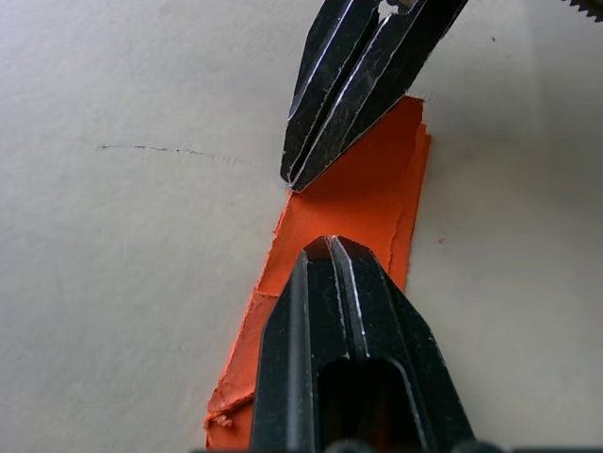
1. How far into the scene is the paper at 371,192, counting from the camera? Say it as you would aloud.
Twelve centimetres
2. Say the depth of the spot at pixel 121,293. Say it as you would aloud.
Ten centimetres
3. Checking: how far is the paper at 371,192 from the spot at pixel 552,283? Say it as you would aloud.
Six centimetres
4. Tell me the distance between the camera and the spot at pixel 73,325. Say it as you would aloud.
Nine centimetres
